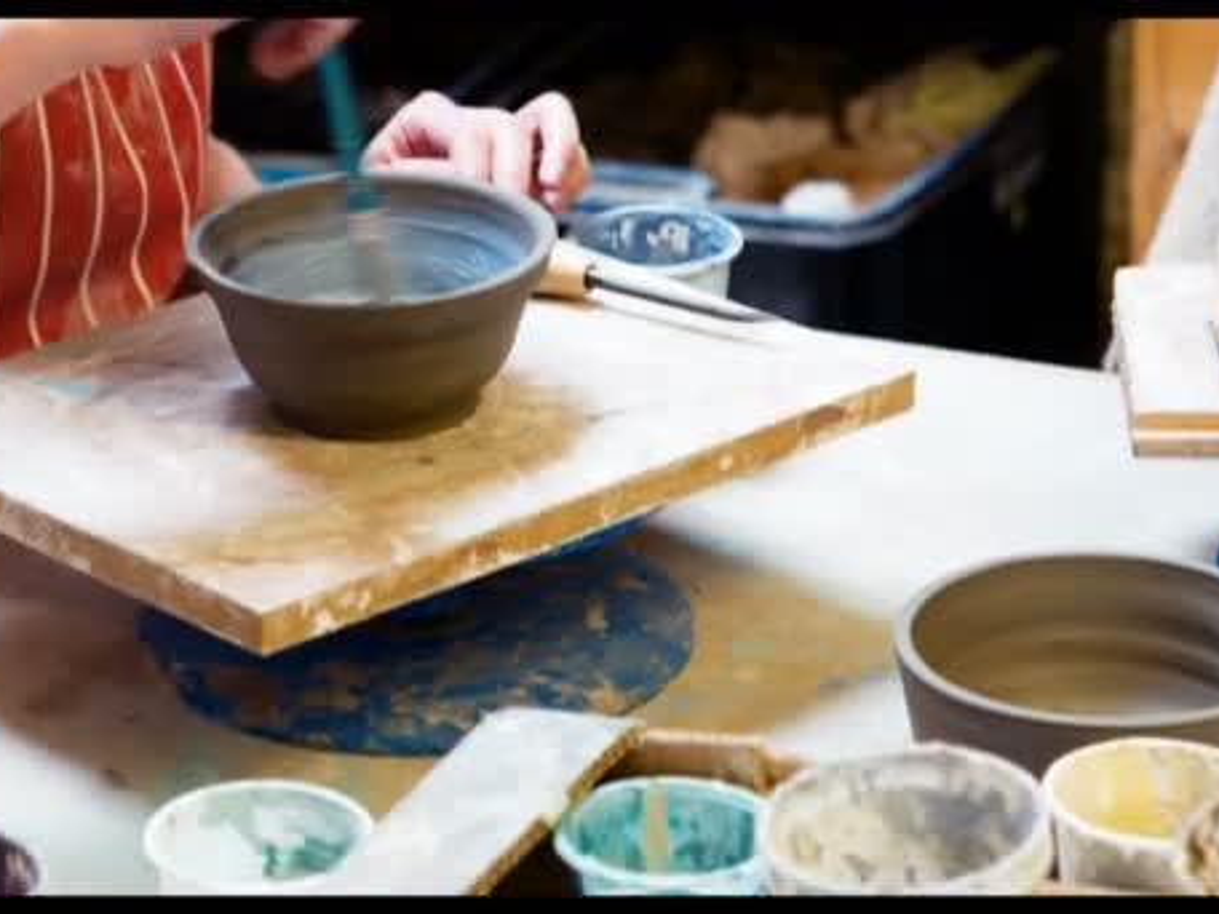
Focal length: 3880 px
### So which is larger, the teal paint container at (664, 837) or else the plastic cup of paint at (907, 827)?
Looking at the teal paint container at (664, 837) and the plastic cup of paint at (907, 827), the one that is larger in reality is the plastic cup of paint.

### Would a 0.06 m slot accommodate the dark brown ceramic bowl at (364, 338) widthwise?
nope

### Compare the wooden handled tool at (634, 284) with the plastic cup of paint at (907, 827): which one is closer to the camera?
Checking the wooden handled tool at (634, 284) against the plastic cup of paint at (907, 827), the one with less depth is the plastic cup of paint.

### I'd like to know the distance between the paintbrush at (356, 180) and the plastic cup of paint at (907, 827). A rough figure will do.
The actual distance between the paintbrush at (356, 180) and the plastic cup of paint at (907, 827) is close to 0.4 m.

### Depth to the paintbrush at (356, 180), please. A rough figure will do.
The camera is separated from the paintbrush at (356, 180) by 1.6 m.

